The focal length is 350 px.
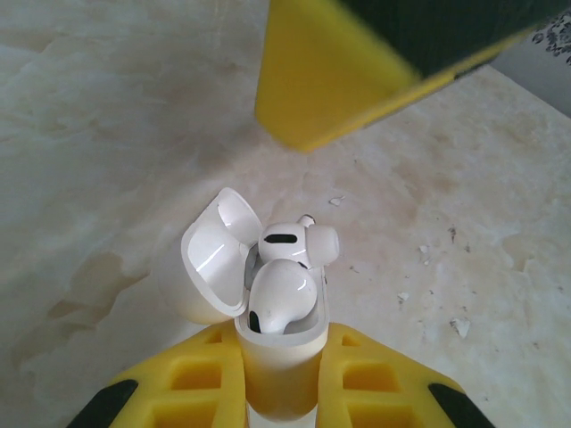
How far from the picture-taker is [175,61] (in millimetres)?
284

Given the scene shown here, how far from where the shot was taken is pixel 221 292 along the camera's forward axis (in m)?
0.08

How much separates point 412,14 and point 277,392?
0.08 metres

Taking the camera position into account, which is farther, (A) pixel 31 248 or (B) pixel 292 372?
(A) pixel 31 248

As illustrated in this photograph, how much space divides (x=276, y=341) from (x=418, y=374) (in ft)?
0.09

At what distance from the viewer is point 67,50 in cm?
25.1

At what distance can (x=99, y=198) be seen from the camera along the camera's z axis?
0.19 meters

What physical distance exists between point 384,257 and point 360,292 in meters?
0.04

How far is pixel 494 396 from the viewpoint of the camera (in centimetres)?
20.4

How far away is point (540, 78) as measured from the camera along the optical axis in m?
0.56

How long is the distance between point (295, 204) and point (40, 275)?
0.15 metres

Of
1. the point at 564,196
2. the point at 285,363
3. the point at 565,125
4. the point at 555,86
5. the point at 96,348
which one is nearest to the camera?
the point at 285,363

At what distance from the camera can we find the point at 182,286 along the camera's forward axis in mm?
70

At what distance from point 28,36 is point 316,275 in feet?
0.93

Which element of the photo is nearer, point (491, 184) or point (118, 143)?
point (118, 143)

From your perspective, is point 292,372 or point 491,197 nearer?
point 292,372

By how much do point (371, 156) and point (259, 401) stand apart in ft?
0.82

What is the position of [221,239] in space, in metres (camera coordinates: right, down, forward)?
(-0.015, 0.006, 0.091)

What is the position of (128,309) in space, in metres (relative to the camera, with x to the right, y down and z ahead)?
(-0.072, 0.044, 0.167)

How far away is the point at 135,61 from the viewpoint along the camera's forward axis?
268 millimetres

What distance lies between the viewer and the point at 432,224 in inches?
10.72

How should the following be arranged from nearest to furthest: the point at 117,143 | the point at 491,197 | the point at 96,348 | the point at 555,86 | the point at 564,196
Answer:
1. the point at 96,348
2. the point at 117,143
3. the point at 491,197
4. the point at 564,196
5. the point at 555,86

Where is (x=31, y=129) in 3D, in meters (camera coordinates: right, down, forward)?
(-0.146, -0.051, 0.204)
